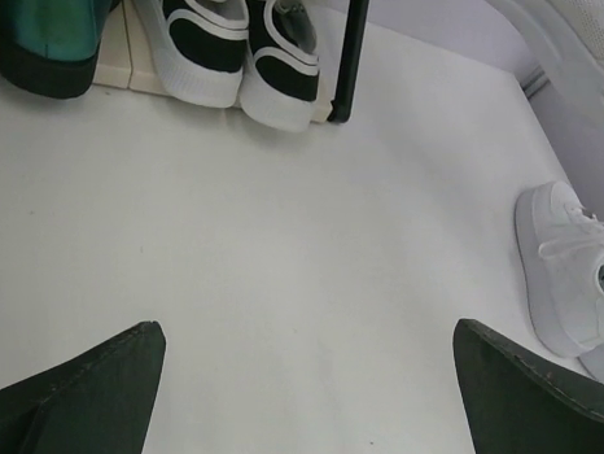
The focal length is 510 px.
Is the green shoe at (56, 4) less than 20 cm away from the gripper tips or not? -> no
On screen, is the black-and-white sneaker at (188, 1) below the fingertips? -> no
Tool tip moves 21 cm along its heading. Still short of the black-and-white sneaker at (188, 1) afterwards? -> yes
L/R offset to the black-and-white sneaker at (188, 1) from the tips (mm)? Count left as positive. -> 104
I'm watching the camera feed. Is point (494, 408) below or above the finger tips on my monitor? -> below
